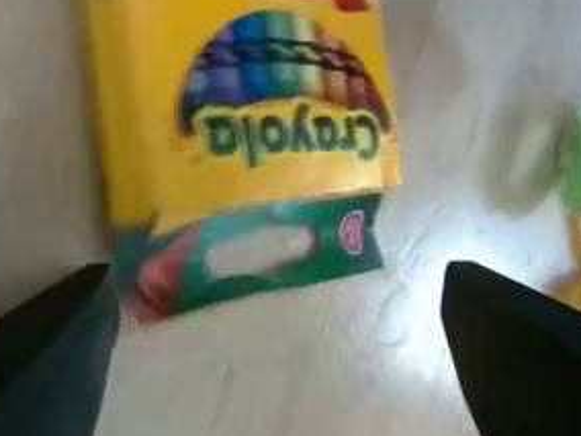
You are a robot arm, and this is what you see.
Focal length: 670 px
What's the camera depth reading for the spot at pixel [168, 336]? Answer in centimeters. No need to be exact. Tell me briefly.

Roughly 11 cm.

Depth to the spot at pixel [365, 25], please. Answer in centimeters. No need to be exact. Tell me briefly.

Roughly 13 cm.

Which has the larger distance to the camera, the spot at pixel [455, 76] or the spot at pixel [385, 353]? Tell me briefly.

the spot at pixel [455, 76]

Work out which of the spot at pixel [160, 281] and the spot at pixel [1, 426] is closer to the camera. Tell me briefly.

That would be the spot at pixel [1, 426].

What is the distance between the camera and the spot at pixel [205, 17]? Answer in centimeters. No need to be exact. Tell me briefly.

The spot at pixel [205, 17] sits about 10 cm away.

